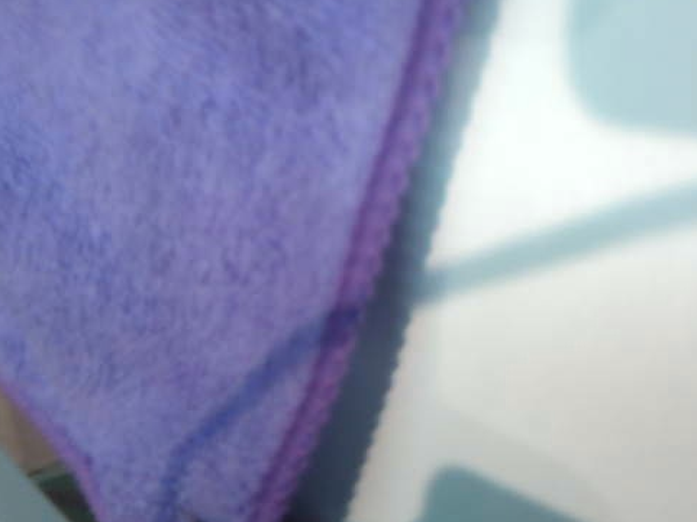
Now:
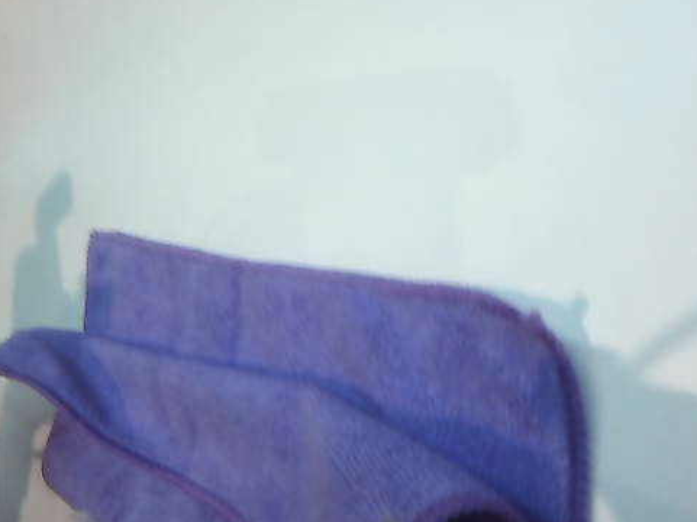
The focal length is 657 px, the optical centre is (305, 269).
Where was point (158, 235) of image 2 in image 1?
out of view
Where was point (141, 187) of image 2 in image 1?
out of view
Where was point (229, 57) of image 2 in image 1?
out of view
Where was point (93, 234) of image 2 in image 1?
out of view
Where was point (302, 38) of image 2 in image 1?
out of view
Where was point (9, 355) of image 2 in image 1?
out of view
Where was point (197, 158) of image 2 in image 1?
out of view
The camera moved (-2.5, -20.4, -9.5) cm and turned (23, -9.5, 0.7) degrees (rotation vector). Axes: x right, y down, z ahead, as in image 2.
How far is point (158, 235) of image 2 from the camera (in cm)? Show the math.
In image 1: out of view, so can't triangulate
Estimated depth ~ 32.5 cm
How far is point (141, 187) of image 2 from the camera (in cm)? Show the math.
In image 1: out of view, so can't triangulate
Estimated depth ~ 34.1 cm
